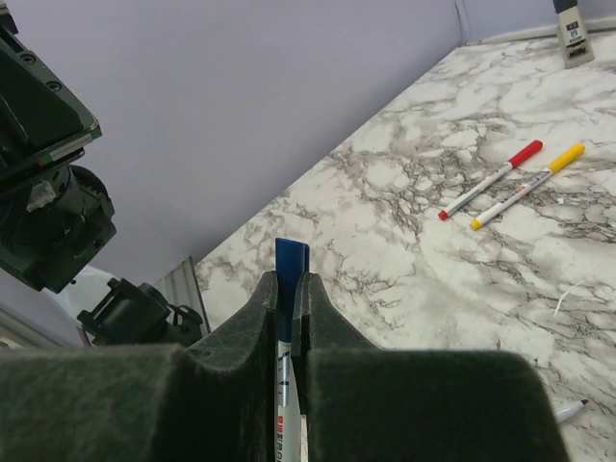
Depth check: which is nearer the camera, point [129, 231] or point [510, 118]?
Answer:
Point [510, 118].
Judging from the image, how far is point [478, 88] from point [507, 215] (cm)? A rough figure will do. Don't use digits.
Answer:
Thirty-two centimetres.
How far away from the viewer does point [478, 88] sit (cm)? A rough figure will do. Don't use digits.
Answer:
Sixty-one centimetres.
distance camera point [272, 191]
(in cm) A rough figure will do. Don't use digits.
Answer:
Seventy-eight centimetres.
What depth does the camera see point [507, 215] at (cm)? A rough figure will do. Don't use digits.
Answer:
Thirty-nine centimetres.
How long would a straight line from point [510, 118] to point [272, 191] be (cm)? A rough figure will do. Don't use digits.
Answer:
Forty-four centimetres.
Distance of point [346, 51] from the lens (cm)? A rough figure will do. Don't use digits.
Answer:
Seventy-three centimetres.
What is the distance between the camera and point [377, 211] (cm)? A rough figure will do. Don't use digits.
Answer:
Fifty-three centimetres.
